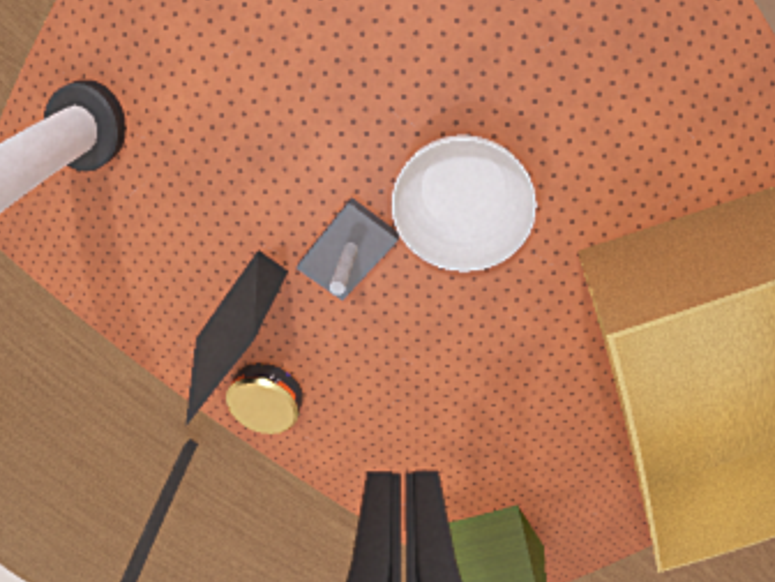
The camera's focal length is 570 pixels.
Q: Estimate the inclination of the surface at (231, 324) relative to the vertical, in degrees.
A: 18
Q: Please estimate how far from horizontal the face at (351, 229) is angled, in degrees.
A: 0
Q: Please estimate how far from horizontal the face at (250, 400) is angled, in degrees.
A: 0
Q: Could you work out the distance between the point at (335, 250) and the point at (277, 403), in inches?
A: 7.6
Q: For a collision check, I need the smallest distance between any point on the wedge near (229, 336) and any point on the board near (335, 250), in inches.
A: 0.6
